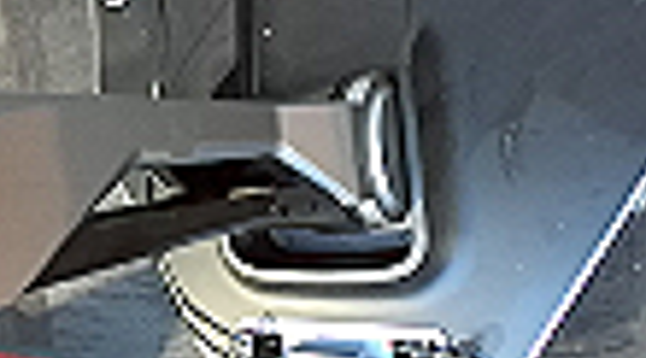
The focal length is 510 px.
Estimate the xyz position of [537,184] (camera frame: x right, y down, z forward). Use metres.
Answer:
(0.170, 0.005, 0.410)

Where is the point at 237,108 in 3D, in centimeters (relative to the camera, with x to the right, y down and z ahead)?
(-4.7, -3.8, 28.2)

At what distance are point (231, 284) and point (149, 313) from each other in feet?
1.701

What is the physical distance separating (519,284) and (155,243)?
0.300 meters

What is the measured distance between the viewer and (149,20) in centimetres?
61.6

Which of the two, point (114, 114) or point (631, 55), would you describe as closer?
point (114, 114)

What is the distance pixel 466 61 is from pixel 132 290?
0.814m

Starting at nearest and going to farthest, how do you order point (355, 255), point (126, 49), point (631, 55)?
point (631, 55) → point (355, 255) → point (126, 49)

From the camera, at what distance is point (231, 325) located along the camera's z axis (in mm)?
551

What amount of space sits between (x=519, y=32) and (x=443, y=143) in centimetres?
10.5

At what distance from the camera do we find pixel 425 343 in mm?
447

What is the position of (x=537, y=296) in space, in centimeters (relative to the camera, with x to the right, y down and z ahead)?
(17.1, 9.4, 40.8)

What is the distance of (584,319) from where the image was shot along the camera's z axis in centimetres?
67.0

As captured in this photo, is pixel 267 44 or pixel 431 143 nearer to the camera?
pixel 431 143

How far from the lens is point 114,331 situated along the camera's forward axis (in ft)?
3.384

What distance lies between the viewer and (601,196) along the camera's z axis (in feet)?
1.276

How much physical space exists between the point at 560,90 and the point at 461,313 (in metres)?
0.197

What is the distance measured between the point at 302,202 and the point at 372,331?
19.1 centimetres

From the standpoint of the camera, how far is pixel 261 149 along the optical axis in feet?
0.970

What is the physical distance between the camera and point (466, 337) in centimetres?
43.2

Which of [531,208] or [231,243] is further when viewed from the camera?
[231,243]

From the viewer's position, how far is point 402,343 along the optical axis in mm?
457

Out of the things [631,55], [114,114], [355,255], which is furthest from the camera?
[355,255]
